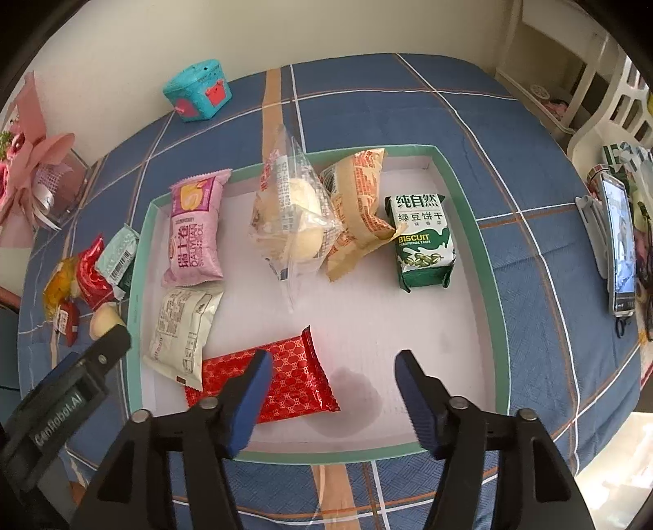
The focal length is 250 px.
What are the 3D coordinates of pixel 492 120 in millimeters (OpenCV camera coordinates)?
(225, -233, 236)

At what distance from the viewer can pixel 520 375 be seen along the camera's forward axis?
0.152 meters

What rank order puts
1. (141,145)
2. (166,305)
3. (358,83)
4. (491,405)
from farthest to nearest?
1. (141,145)
2. (358,83)
3. (166,305)
4. (491,405)

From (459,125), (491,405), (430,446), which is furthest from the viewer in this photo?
(459,125)

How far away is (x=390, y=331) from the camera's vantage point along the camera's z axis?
0.571 ft

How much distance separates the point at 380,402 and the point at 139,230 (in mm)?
315

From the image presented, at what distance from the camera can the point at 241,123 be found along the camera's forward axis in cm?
26.4

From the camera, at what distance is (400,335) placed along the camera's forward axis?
0.172m

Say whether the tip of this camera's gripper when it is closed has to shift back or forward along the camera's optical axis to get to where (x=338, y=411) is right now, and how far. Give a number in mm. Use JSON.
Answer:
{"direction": "forward", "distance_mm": 32}

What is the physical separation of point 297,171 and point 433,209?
0.103 meters

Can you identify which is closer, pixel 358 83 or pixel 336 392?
pixel 336 392

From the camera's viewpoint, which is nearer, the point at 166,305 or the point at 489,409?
the point at 489,409

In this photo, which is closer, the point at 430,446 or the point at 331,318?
the point at 430,446

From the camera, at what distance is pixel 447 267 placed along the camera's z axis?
0.531 feet

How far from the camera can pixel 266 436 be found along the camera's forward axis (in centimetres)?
16.0

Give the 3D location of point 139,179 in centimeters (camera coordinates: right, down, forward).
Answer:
(-28.1, -15.8, 26.4)

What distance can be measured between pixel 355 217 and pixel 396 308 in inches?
2.83

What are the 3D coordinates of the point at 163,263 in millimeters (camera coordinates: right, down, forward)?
(-170, -24, 214)

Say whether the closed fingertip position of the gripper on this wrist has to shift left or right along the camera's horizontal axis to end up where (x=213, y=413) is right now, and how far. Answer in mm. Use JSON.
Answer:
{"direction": "left", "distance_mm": 40}

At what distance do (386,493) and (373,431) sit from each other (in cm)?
5.7

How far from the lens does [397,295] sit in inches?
7.12

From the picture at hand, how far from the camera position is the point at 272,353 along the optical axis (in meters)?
0.167

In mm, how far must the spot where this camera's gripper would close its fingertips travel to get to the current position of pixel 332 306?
59

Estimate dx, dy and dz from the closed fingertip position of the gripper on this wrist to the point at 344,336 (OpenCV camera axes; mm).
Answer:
(9, -2, 47)

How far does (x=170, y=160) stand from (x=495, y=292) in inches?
15.73

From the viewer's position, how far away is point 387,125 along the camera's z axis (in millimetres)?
237
